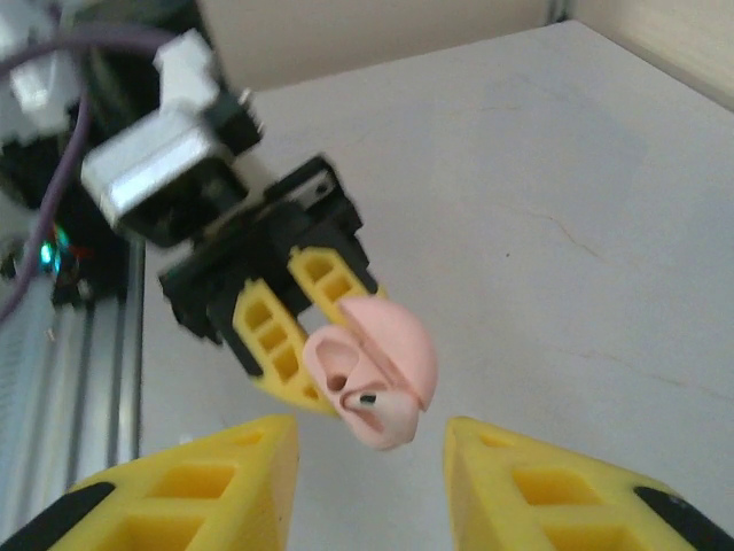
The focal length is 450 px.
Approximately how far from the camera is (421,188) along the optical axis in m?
0.497

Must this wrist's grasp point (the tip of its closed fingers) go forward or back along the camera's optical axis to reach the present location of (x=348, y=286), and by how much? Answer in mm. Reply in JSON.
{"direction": "forward", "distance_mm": 90}

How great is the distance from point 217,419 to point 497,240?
0.297 metres

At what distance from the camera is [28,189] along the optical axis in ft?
1.307

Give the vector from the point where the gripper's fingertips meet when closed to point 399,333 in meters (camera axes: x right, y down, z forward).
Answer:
(0.010, -0.015, 0.051)

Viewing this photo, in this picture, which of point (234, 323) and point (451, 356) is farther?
point (451, 356)

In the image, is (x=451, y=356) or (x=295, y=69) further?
(x=295, y=69)

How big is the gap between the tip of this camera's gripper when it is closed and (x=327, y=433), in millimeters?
252

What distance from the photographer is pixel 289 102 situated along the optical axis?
64.7 centimetres

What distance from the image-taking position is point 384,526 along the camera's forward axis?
0.287 metres

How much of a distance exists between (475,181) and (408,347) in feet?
1.282

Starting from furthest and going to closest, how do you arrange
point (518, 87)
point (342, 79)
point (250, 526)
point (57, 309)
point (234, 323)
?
point (342, 79) > point (518, 87) > point (57, 309) > point (234, 323) > point (250, 526)

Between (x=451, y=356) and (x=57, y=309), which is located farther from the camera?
(x=57, y=309)

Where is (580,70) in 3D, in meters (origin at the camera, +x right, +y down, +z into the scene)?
(0.309, -0.288, 0.633)

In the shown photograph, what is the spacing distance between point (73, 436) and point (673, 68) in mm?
824

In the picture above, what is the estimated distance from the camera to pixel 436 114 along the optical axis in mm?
592

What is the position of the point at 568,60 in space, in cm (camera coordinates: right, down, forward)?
(30.2, -31.4, 65.6)

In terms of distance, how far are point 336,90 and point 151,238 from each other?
22.10 inches

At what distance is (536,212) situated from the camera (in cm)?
45.7

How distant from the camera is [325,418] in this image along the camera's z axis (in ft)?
1.107

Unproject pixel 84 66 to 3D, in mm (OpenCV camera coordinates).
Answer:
(-127, -94, 202)

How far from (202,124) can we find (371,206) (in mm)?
347

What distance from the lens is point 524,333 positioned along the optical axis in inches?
14.53

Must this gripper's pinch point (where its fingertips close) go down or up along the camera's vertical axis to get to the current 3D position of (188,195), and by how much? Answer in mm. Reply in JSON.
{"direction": "up", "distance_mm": 60}

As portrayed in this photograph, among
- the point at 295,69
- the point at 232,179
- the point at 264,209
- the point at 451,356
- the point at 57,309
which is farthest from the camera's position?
the point at 295,69

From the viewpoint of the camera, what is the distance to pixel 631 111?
0.557 metres

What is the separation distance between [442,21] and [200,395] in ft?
2.313
